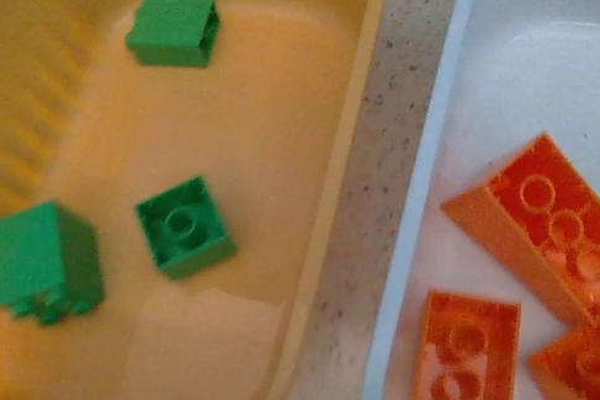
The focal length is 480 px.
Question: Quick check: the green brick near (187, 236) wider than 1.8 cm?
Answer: Yes.

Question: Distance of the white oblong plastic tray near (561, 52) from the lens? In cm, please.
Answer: 20.9 cm.

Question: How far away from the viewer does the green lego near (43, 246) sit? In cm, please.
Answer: 19.4 cm.

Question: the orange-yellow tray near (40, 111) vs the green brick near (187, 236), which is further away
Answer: The orange-yellow tray.

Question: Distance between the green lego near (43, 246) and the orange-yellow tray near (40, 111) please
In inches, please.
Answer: 3.0 in.

